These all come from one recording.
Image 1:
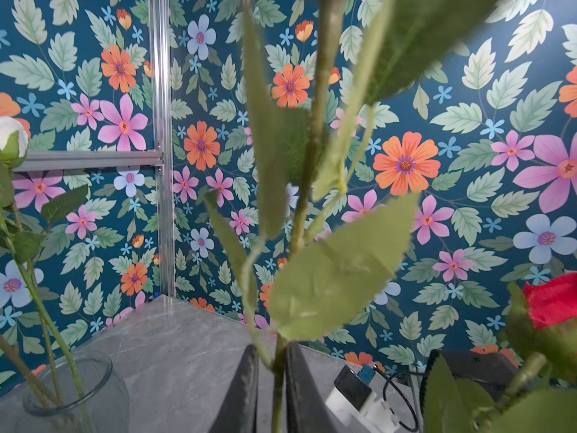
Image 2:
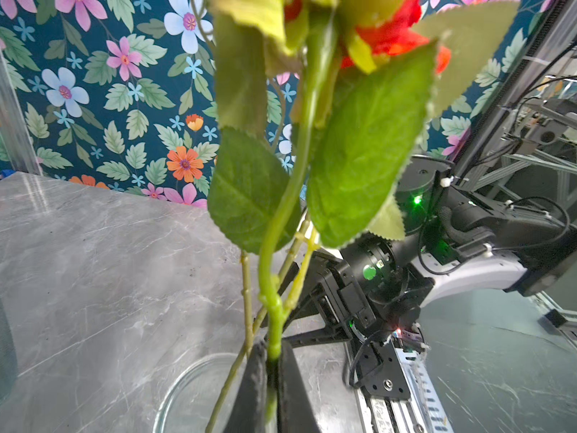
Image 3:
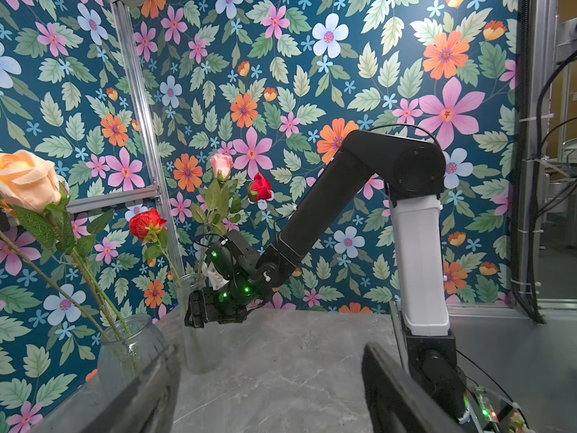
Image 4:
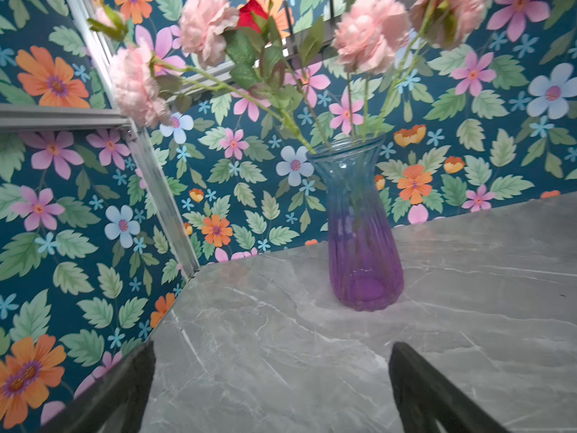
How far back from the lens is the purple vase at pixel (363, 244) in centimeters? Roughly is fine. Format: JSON {"value_cm": 33}
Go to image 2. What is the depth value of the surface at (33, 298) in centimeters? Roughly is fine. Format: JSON {"value_cm": 32}
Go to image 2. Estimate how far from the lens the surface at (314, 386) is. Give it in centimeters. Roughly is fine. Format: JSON {"value_cm": 33}
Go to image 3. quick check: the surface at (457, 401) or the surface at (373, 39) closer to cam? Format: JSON {"value": "surface at (457, 401)"}
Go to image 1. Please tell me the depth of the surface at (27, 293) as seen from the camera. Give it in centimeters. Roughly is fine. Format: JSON {"value_cm": 44}
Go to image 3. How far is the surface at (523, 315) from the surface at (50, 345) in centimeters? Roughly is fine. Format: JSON {"value_cm": 110}
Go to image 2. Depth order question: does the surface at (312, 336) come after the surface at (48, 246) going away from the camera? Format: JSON {"value": false}
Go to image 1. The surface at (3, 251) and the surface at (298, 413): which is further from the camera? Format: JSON {"value": "surface at (3, 251)"}
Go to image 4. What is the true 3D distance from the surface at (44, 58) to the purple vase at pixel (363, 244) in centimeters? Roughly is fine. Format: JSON {"value_cm": 62}
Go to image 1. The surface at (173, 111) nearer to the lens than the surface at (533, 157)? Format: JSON {"value": false}
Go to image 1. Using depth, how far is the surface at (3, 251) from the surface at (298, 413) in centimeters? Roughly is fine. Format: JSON {"value_cm": 61}
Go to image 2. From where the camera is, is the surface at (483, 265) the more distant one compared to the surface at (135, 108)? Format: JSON {"value": false}
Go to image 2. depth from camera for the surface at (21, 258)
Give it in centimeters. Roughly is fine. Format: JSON {"value_cm": 36}
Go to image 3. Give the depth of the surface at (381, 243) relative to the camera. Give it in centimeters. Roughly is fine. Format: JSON {"value_cm": 69}
